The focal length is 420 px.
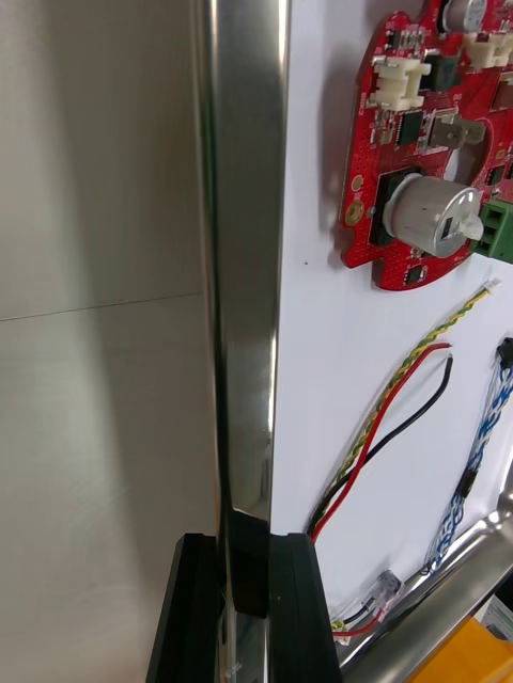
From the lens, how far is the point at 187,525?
0.168 meters

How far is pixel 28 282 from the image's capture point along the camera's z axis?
0.103 metres

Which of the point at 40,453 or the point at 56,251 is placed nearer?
the point at 56,251

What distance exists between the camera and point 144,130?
101 millimetres

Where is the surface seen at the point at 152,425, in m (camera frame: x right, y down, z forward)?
(-0.031, 0.028, 0.139)

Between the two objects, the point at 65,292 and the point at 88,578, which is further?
the point at 88,578

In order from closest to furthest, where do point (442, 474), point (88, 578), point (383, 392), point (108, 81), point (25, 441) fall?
point (108, 81), point (25, 441), point (88, 578), point (383, 392), point (442, 474)

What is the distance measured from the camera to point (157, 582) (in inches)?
6.87

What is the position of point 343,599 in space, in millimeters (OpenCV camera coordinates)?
(60, 162, 262)

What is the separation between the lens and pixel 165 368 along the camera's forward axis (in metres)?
0.132

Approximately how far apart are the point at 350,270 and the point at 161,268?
0.068 metres

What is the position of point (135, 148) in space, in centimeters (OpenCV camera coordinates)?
(-2.7, -4.7, 10.2)

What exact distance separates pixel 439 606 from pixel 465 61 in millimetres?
308

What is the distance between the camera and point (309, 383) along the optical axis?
164 millimetres

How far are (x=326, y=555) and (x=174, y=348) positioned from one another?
0.538 feet

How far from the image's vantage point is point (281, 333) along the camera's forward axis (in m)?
0.147

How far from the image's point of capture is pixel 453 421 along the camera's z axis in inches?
9.06

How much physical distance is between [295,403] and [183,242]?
3.12 inches

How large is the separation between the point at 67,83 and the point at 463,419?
237 mm

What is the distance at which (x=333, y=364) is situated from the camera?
165 millimetres

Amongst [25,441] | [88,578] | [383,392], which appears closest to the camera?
[25,441]

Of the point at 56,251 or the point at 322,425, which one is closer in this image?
the point at 56,251
